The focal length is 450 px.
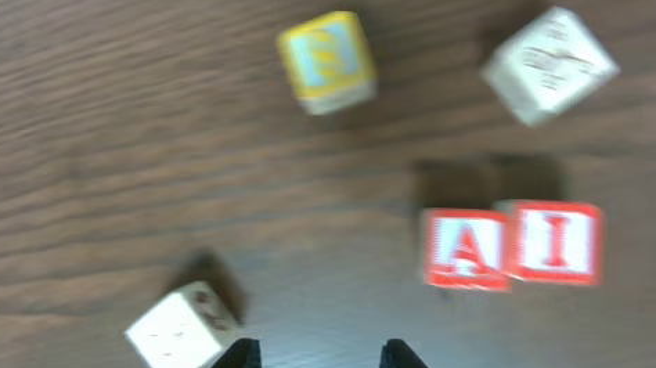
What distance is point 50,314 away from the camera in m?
0.22

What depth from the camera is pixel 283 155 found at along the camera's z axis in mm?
214

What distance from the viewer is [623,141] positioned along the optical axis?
19.8cm

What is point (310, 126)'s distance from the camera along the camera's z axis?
21.4 centimetres

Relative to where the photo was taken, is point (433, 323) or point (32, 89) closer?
point (433, 323)

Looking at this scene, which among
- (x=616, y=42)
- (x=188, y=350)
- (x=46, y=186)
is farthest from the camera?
(x=46, y=186)

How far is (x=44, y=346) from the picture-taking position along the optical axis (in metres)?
0.22

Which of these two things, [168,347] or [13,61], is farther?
[13,61]

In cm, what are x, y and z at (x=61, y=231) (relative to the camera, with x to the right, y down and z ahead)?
(-13.6, 2.4, 22.4)

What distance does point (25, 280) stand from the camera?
0.736ft

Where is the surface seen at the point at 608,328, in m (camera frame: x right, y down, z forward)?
(0.121, 0.063, 0.193)

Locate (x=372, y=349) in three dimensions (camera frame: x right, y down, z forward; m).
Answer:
(0.020, 0.076, 0.203)

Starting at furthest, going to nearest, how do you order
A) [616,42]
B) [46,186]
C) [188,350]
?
[46,186] > [616,42] > [188,350]

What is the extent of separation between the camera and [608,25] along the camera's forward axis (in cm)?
20.3

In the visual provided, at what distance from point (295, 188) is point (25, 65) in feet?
0.52

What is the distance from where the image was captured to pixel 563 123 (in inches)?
7.94

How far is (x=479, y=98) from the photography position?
0.677 feet

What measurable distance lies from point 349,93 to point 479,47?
0.215ft

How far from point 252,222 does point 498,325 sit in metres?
0.12

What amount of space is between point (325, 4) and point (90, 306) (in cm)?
18.8

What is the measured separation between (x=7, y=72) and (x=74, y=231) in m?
0.09

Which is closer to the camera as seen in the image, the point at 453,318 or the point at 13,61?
the point at 453,318

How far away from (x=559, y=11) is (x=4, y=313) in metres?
0.29
